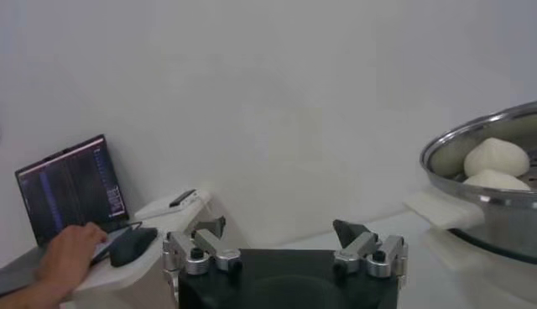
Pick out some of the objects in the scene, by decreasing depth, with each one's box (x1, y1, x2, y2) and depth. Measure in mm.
1. laptop: [0, 135, 130, 296], 789 mm
2. black computer mouse: [109, 228, 158, 267], 484 mm
3. white steamed bun: [464, 138, 529, 177], 374 mm
4. white steamed bun: [464, 170, 530, 191], 316 mm
5. metal steamer pot: [420, 102, 537, 264], 254 mm

